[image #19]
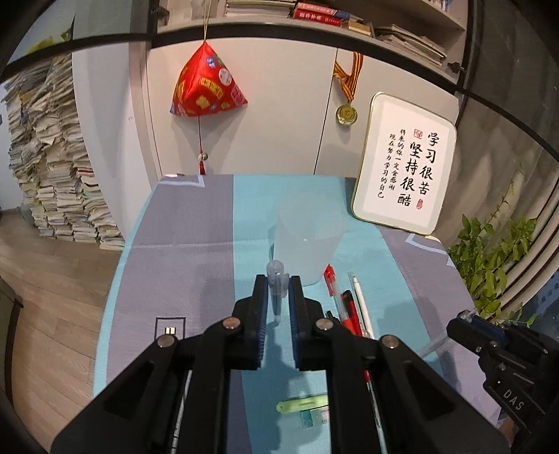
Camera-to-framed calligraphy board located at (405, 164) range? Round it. 0.33 m
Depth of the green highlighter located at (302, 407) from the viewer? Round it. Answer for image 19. 0.16 m
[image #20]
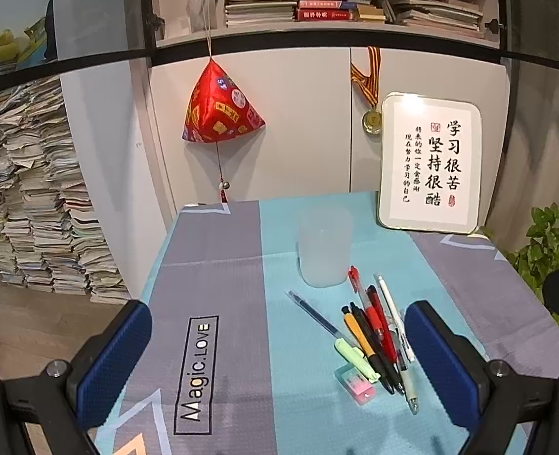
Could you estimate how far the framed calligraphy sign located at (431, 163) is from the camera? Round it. 0.48 m
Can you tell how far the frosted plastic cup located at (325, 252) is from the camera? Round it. 0.38 m
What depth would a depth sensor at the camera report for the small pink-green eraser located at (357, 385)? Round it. 0.27 m
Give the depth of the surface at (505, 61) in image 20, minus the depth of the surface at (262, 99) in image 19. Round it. 0.12 m
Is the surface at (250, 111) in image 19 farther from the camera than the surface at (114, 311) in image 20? no
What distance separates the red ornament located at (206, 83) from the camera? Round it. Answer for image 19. 0.35 m
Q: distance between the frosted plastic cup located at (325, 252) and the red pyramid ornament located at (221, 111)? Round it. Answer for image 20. 0.40 m
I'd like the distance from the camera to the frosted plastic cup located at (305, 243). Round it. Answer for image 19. 0.20 m
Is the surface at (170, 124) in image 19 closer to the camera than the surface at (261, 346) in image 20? no
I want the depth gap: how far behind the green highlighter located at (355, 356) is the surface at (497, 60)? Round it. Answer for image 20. 0.35 m
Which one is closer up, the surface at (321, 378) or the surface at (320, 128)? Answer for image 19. the surface at (321, 378)
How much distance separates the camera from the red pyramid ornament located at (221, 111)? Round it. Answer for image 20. 0.60 m
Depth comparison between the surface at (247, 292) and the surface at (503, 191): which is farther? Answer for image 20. the surface at (503, 191)
